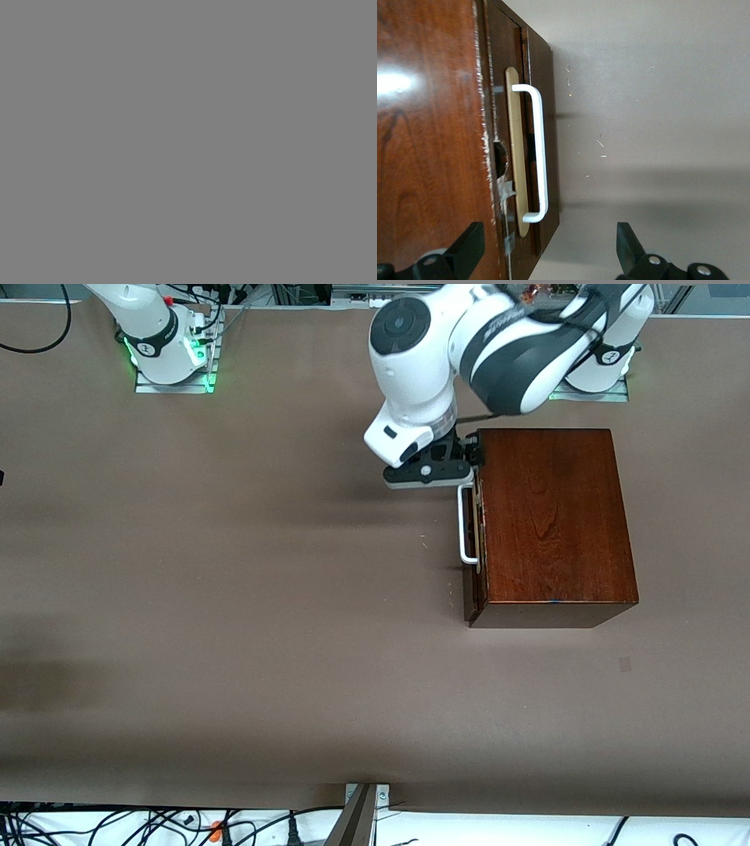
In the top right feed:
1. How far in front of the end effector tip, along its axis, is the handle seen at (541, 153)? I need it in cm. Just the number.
9.7
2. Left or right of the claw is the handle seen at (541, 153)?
left
